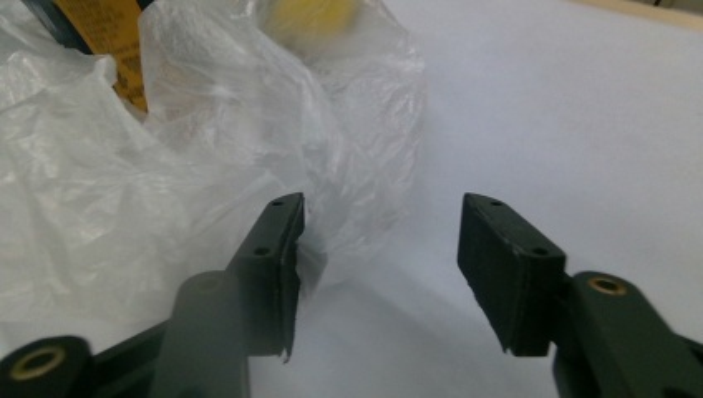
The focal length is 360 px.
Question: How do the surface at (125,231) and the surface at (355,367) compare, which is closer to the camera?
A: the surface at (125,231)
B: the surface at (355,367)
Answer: B: the surface at (355,367)

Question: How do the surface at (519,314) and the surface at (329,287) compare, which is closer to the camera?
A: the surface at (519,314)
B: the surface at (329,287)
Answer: A: the surface at (519,314)

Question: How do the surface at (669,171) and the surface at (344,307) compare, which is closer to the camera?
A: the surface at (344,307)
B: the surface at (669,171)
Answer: A: the surface at (344,307)

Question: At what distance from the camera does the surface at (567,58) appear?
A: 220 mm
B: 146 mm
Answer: A: 220 mm

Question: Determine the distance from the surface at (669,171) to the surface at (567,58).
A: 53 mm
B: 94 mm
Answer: B: 94 mm

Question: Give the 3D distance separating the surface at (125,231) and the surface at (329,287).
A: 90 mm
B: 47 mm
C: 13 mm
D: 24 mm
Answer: A: 90 mm

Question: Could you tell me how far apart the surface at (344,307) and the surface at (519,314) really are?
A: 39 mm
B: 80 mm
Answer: B: 80 mm

